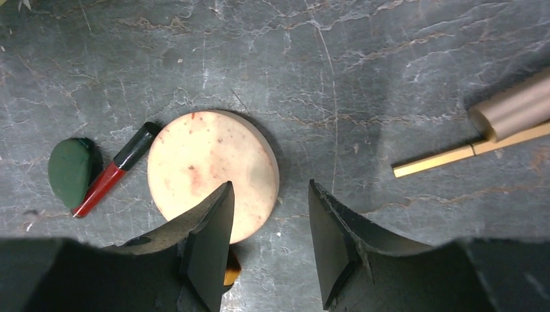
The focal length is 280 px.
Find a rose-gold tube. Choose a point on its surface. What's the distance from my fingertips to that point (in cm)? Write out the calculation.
Where the fingertips would meet: at (270, 188), depth ~ 15.0 cm
Rose-gold tube: at (516, 110), depth ~ 12.4 cm
Forward = object depth - fingertip depth = 12.4 - 15.0 = -2.6 cm
Right of the fingertips ~ 11.0 cm
Down from the fingertips ~ -3.8 cm
Total distance = sqrt(forward**2 + right**2 + down**2) = sqrt((-2.6)**2 + 11.0**2 + (-3.8)**2) = 11.9 cm
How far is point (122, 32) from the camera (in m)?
0.181
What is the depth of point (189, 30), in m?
0.170
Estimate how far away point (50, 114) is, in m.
0.211
